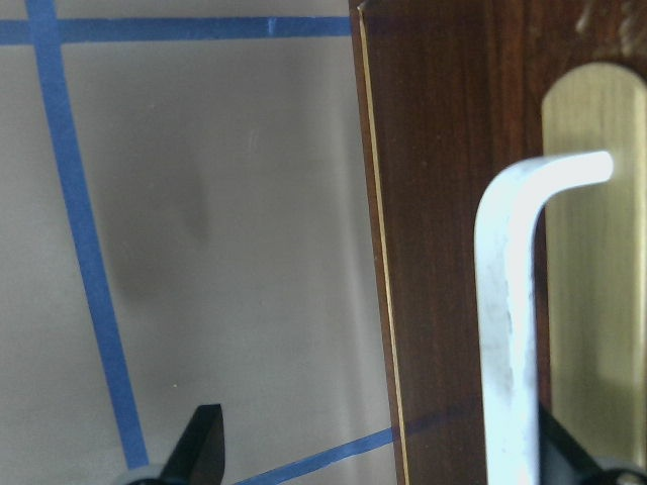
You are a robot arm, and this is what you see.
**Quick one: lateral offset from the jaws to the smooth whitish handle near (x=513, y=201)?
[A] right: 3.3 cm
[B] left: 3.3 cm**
A

